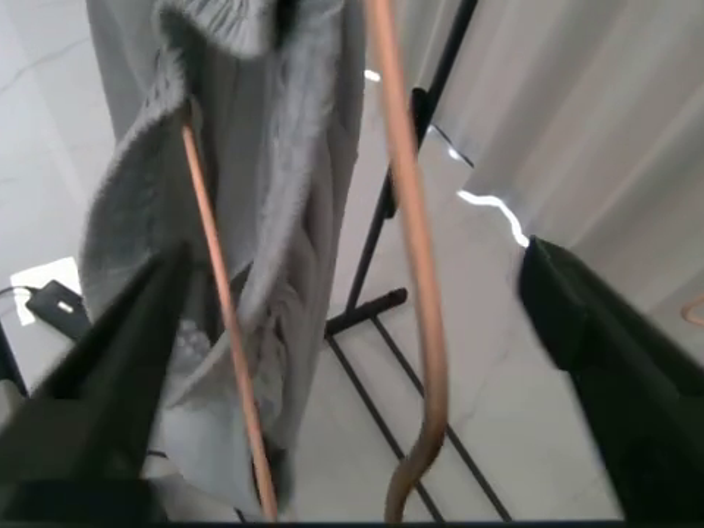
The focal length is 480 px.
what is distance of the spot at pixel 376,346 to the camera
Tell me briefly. 124 cm.
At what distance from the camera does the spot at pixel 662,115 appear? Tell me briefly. Maybe 109 cm.
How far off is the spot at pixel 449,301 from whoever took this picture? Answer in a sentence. Its depth is about 137 cm.
